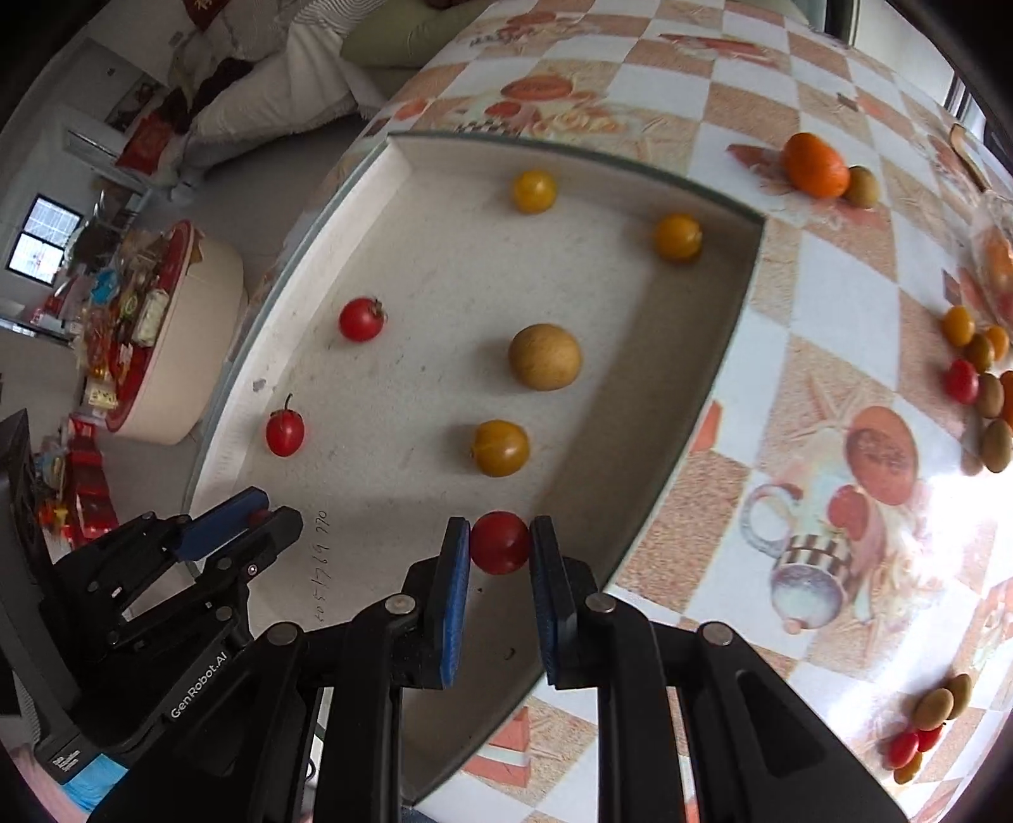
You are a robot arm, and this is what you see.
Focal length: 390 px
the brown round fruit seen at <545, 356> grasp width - 2.6 cm
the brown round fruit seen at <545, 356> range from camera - 13.4 cm
